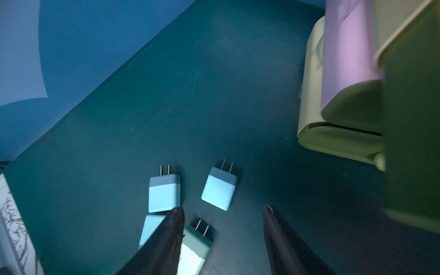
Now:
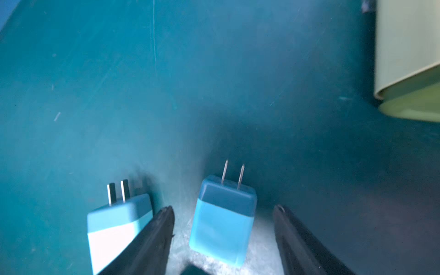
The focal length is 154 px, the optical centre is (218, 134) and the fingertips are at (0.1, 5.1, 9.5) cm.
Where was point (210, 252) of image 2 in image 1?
[212, 200]
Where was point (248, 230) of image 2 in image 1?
[232, 192]
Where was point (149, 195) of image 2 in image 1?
[180, 176]
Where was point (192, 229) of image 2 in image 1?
[203, 189]
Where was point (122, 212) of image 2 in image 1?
[168, 178]
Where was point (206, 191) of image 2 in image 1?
[213, 171]
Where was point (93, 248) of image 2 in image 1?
[150, 194]
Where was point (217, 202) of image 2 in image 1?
[218, 176]
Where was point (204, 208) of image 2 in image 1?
[211, 179]
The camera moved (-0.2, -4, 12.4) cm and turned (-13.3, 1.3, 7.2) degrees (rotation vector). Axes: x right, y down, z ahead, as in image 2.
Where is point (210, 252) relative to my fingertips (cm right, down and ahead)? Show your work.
Same point in image 1: (212, 200)
Lens distortion: small
Corrected for the turn = (212, 200) rotated by (13.3, -1.3, -7.2) degrees = (215, 161)
Parallax in y = 161 - 252 = -91 px
Pixels from centre = 161 - 134 = 27 px
Depth = (focal length * move down - pixels from centre * move ahead) / parallax = (154 * (-4) - 27 * 12.4) / (-91) = (-616 - 334.8) / (-91) = -950.8 / (-91) = 10.4 cm
Right of the camera: about -0.5 cm
Down from the camera: about 7.4 cm
From the fingertips = (right, down, depth) - fingertips = (-0.5, 7.4, 10.4) - (0.1, 5.1, 9.5) = (-0.6, 2.3, 0.9) cm
Between the fingers? no
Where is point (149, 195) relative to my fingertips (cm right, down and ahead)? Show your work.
Same point in image 1: (180, 176)
Lens distortion: small
Corrected for the turn = (180, 176) rotated by (13.3, -1.3, -7.2) degrees = (181, 144)
Parallax in y = 144 - 195 = -51 px
Pixels from centre = 144 - 134 = 10 px
Depth = (focal length * move down - pixels from centre * move ahead) / parallax = (154 * (-4) - 10 * 12.4) / (-51) = (-616 - 124) / (-51) = -740 / (-51) = 14.5 cm
Right of the camera: about -6.5 cm
Down from the camera: about 5.3 cm
From the fingertips = (right, down, depth) - fingertips = (-6.5, 5.3, 14.5) - (0.1, 5.1, 9.5) = (-6.6, 0.2, 5.0) cm
Between the fingers? no
